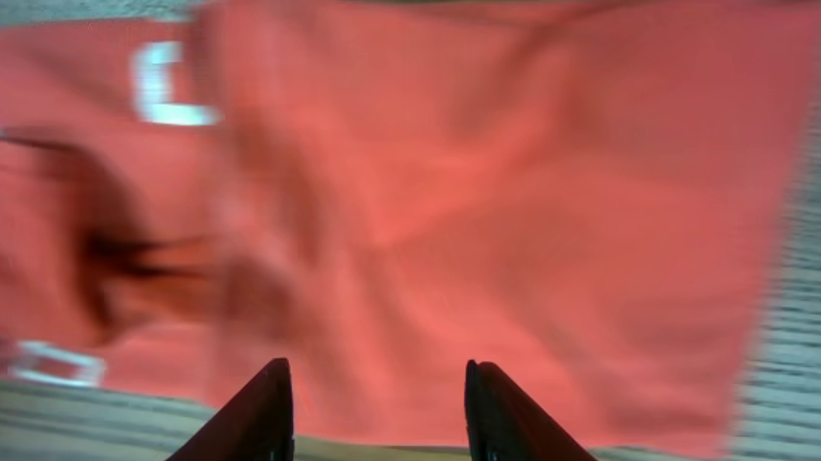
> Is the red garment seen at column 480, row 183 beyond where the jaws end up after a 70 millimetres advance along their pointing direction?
yes
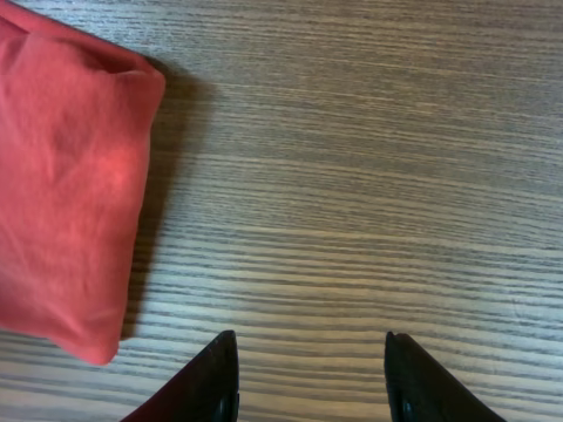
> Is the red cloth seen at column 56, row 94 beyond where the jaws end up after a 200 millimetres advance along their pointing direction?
no
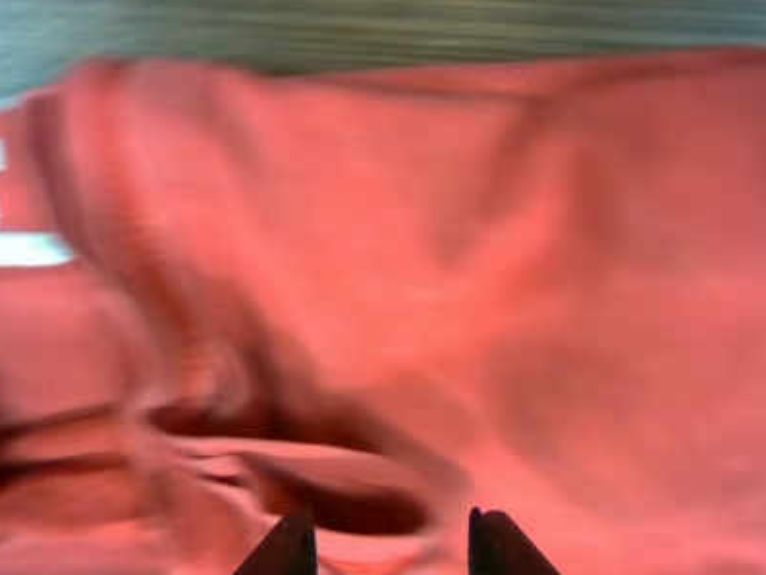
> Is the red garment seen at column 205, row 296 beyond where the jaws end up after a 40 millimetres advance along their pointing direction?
yes
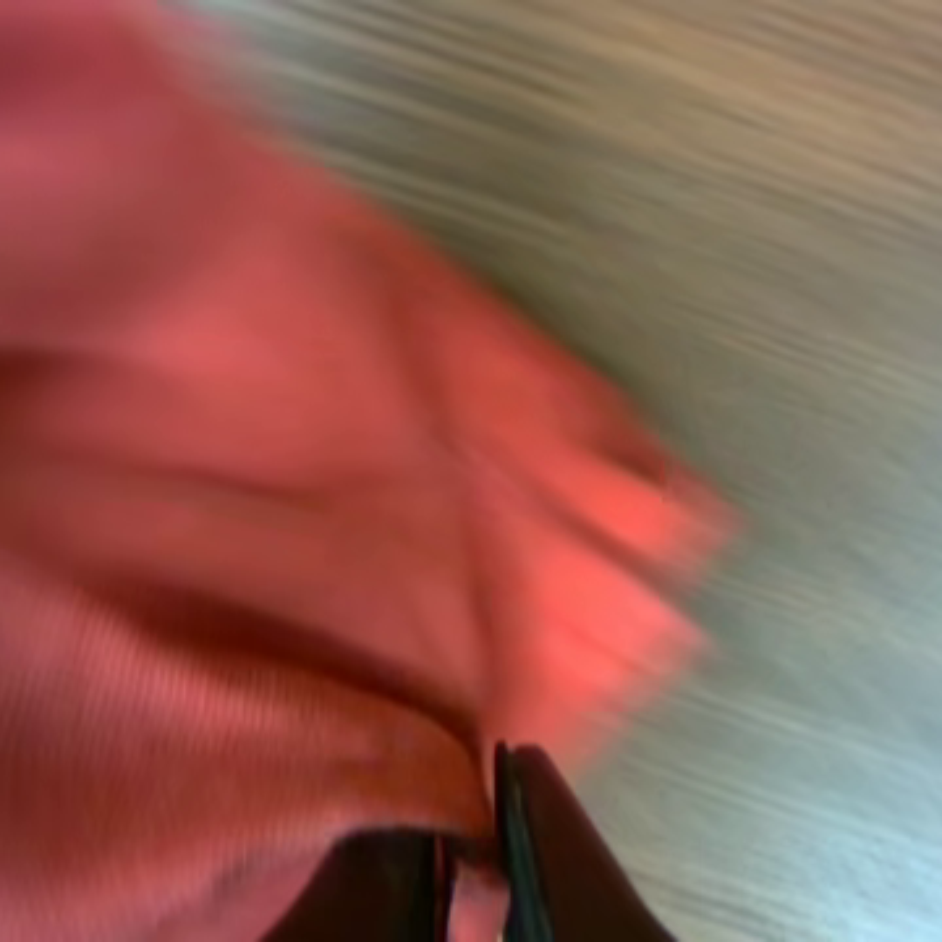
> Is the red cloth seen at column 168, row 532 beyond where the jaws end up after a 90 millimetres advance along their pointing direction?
no
